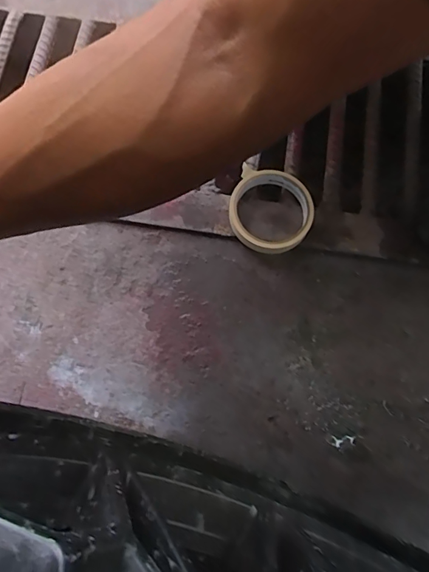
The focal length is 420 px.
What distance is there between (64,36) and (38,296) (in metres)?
0.353

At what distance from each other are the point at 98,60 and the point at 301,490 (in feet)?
1.209

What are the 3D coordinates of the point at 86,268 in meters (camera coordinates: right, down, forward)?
(-0.142, -0.020, 0.460)

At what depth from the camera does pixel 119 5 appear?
0.553 meters

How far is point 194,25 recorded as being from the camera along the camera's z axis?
17.4cm

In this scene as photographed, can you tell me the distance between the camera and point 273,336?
445 mm

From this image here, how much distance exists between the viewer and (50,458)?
271 mm

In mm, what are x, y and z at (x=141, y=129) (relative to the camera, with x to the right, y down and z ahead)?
(-31, -67, 177)

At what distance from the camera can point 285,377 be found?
0.430 metres

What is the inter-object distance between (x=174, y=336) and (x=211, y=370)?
2.11 inches

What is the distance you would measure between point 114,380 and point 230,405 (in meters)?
0.124

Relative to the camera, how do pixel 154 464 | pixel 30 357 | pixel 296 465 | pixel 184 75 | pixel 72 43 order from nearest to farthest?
1. pixel 184 75
2. pixel 154 464
3. pixel 296 465
4. pixel 30 357
5. pixel 72 43

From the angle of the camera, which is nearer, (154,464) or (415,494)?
(154,464)

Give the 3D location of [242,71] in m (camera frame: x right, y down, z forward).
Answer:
(0.011, -0.088, 0.169)

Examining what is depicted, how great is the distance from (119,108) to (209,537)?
298mm

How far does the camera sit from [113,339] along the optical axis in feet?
1.456

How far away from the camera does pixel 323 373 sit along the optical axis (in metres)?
0.426

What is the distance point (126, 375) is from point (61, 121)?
301 mm

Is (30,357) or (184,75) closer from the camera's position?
(184,75)

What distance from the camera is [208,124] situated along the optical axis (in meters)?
0.176

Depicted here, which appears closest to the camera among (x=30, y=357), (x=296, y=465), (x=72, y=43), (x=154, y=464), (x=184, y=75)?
(x=184, y=75)

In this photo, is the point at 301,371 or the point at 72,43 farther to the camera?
the point at 72,43

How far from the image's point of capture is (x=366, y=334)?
43.7 centimetres
